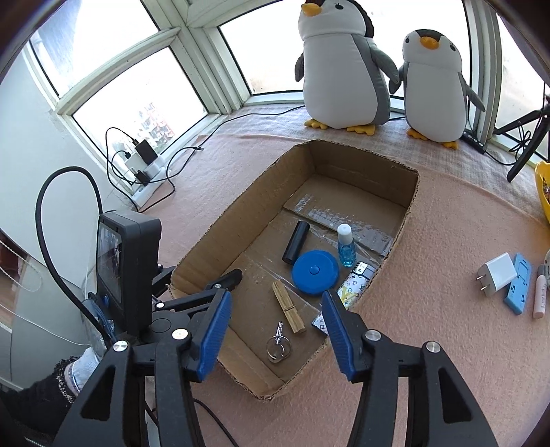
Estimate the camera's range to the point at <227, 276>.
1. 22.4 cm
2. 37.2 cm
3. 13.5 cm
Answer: 1. 22.4 cm
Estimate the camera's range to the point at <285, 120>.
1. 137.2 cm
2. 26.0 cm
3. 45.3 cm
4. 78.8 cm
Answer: 3. 45.3 cm
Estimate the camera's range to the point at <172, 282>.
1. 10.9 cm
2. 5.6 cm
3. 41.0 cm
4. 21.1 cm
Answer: 4. 21.1 cm
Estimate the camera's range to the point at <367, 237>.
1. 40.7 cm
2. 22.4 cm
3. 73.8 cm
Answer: 2. 22.4 cm
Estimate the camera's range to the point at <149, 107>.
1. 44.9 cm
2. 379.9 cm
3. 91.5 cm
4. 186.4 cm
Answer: 1. 44.9 cm
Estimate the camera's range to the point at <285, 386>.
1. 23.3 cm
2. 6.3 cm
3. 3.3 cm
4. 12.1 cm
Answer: 4. 12.1 cm
